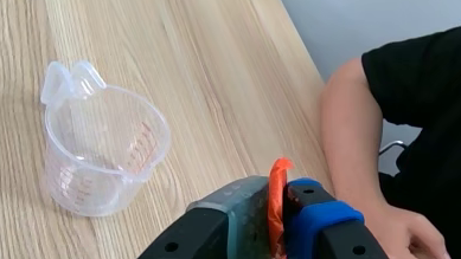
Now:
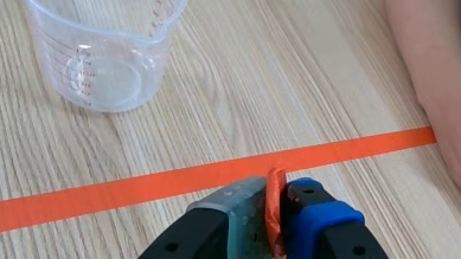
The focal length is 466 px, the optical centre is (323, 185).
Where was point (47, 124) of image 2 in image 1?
[40, 223]
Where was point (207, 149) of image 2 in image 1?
hidden
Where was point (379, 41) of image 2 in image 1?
[313, 163]
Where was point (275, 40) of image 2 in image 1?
[229, 158]
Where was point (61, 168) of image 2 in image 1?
out of view
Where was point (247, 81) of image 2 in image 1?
[202, 192]
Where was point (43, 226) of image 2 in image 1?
out of view
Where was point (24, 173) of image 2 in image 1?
out of view
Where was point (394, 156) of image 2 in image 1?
out of view
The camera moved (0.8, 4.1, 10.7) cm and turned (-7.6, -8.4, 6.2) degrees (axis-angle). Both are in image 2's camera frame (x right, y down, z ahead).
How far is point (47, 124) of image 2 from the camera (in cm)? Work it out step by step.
In image 1: (40, 223)
Lens distortion: small
Without the rotation = (40, 223) rotated by (7.6, 8.4, -6.2) degrees = (130, 185)
Parallax in x = 130 − 47 = 83 px
Pixels from centre = 130 − 323 = -193 px
Depth = (focal length × move right − pixels from centre × move ahead) / parallax = (466 × 0.8 − (-193) × 10.7) / 83 = (372.8 − (-2065.1)) / 83 = 2437.9 / 83 = 29.4 cm
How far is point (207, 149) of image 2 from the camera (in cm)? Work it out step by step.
In image 1: hidden, so can't triangulate
Depth by eye ≈ 34.4 cm
